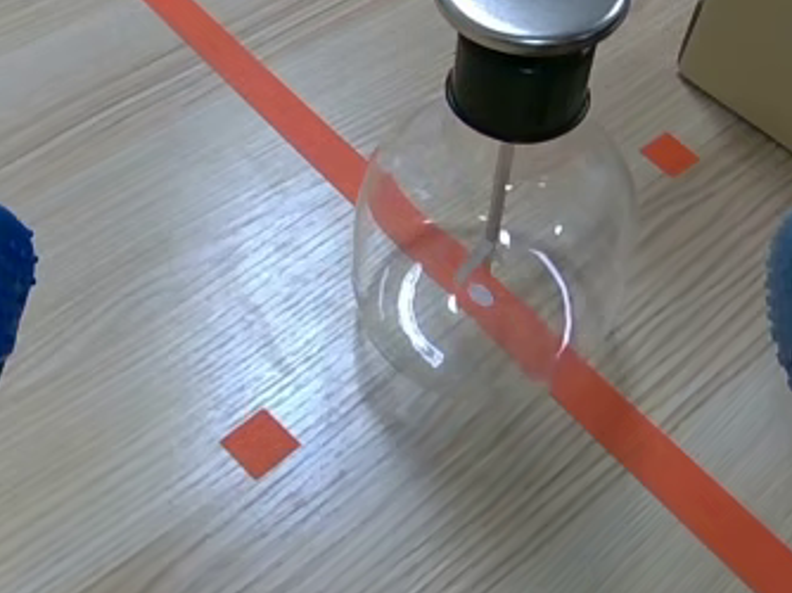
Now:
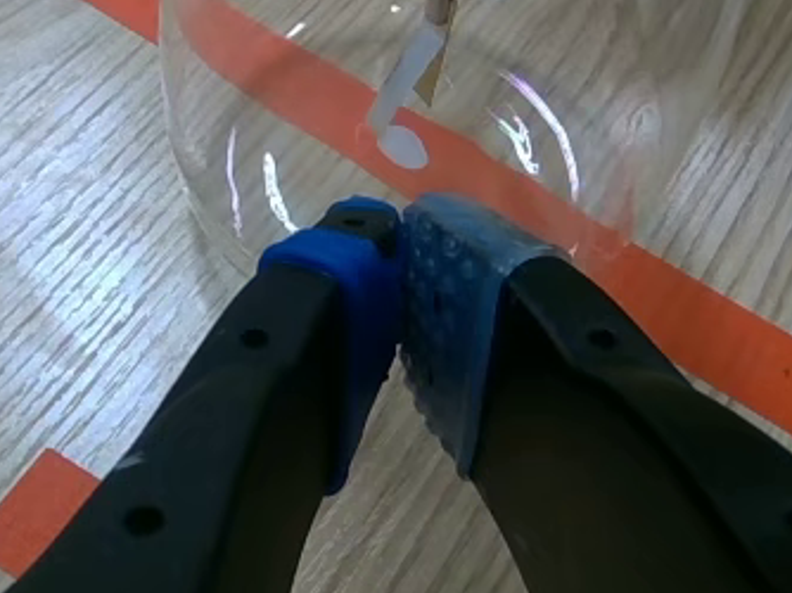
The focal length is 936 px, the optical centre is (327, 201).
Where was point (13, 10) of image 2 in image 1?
[287, 178]
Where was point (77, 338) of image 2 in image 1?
[287, 359]
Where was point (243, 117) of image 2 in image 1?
[394, 261]
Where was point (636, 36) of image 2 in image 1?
[646, 253]
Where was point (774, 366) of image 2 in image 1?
[658, 459]
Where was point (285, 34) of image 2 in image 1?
[430, 218]
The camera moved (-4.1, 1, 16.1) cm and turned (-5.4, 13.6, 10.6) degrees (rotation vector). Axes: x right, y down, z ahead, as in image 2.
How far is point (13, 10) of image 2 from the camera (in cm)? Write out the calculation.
Same point in image 1: (287, 178)
Lens distortion: small
Corrected for the turn = (287, 178) rotated by (5.4, -13.6, -10.6) degrees = (46, 116)
Shift in y = 116 - 10 = 106 px
Pixels from centre = 116 - 201 = -85 px
Depth = (focal length * move down - pixels from centre * move ahead) / shift = (936 * 1 - (-85) * 16.1) / 106 = (936 - (-1368.5)) / 106 = 2304.5 / 106 = 21.7 cm
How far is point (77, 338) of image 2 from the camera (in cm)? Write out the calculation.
Same point in image 1: (287, 359)
Lens distortion: small
Corrected for the turn = (287, 359) rotated by (5.4, -13.6, -10.6) degrees = (84, 299)
Shift in y = 299 - 338 = -39 px
Pixels from centre = 299 - 201 = 98 px
Depth = (focal length * move down - pixels from centre * move ahead) / shift = (936 * 1 - 98 * 16.1) / (-39) = (936 - 1577.8) / (-39) = -641.8 / (-39) = 16.5 cm
